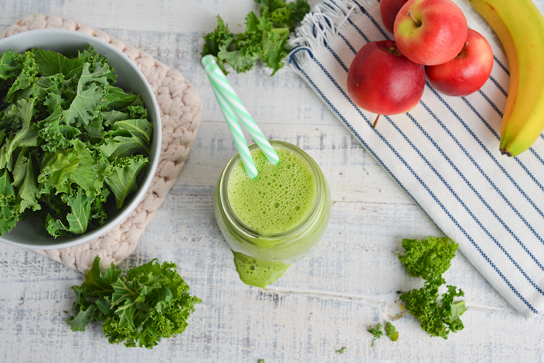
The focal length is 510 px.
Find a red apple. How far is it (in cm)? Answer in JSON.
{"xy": [385, 79], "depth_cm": 44.4}
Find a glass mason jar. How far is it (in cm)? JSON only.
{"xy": [272, 239], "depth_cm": 39.3}
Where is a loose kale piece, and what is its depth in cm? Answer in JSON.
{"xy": [133, 303], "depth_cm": 45.7}
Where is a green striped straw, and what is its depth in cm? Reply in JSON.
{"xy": [237, 107], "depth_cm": 32.8}
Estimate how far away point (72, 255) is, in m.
0.48
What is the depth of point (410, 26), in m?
0.43
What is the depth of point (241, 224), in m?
0.39
